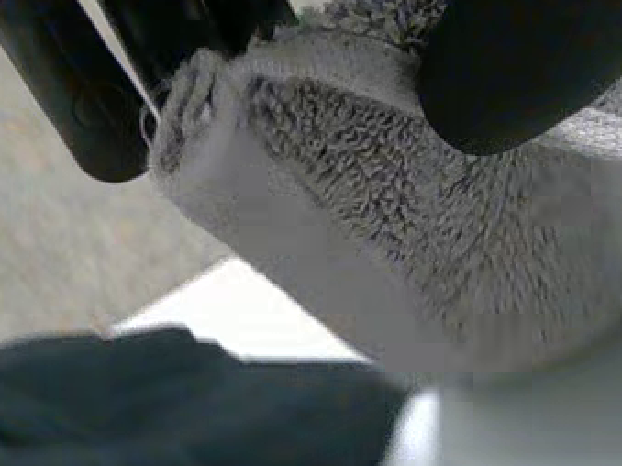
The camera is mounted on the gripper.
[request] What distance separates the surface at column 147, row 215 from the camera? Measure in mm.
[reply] Looks like 549 mm.
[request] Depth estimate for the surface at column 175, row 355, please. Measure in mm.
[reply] I'd estimate 360 mm.
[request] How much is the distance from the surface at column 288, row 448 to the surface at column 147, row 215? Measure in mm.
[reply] roughly 310 mm
